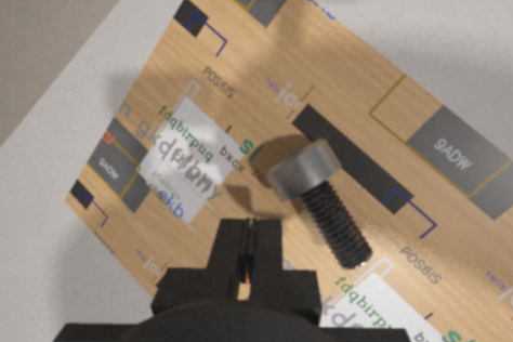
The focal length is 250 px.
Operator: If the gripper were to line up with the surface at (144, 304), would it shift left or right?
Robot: I'd say left.
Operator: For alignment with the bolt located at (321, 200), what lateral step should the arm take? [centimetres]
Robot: Approximately 3.5 centimeters to the right.
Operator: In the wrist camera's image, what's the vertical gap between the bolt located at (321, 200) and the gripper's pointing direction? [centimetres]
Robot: Nudge it 0.8 centimeters up.
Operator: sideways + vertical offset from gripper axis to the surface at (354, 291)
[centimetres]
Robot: 6.0 centimeters to the right and 5.8 centimeters down should do it.
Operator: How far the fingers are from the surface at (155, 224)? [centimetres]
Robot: My estimate: 10.7 centimeters.
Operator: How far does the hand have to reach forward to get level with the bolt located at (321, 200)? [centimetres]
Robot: About 1.3 centimeters along the axis.
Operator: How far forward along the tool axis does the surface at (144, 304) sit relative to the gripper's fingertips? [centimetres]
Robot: Around 3.6 centimeters forward.
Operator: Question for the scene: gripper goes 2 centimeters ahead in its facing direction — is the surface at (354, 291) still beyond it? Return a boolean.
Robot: false
